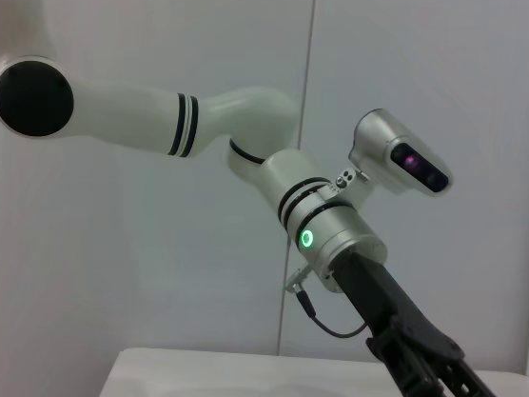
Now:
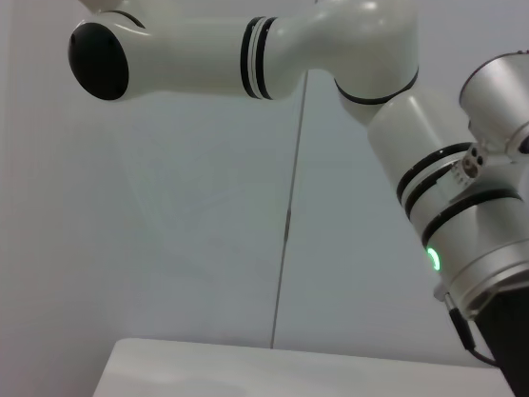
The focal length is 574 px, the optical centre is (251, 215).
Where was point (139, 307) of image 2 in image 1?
[142, 316]
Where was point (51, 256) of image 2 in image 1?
[53, 267]
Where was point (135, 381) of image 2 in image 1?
[137, 392]
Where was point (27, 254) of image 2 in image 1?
[29, 266]
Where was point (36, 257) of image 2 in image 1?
[38, 268]
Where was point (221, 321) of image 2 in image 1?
[225, 328]
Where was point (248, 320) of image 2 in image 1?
[253, 327]
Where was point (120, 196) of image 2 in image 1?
[121, 205]
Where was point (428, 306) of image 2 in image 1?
[436, 309]
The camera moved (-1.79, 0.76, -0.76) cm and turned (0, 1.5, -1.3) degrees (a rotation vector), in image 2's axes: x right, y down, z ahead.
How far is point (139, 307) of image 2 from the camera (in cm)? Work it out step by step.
In image 1: (142, 316)
Lens distortion: small
With the camera's turn undone = (142, 316) rotated by (0, -1.5, 1.3) degrees = (124, 314)
Disparity in x = 124 - 139 = -15 px
Pixels from centre = 124 - 251 = -127 px
Depth = (focal length · move right - pixels from centre · move ahead) / disparity = (574 · (-1.79) - (-127) · (-0.76)) / (-15) = (-1027.46 - 96.52) / (-15) = -1123.98 / (-15) = 74.9 cm
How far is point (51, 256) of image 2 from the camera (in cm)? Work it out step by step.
In image 1: (53, 267)
Lens distortion: small
With the camera's turn undone = (53, 267) rotated by (0, -1.5, 1.3) degrees = (35, 263)
Disparity in x = 35 - 51 = -16 px
Pixels from centre = 35 - 251 = -216 px
Depth = (focal length · move right - pixels from centre · move ahead) / disparity = (574 · (-1.79) - (-216) · (-0.76)) / (-16) = (-1027.46 - 164.16) / (-16) = -1191.62 / (-16) = 74.5 cm
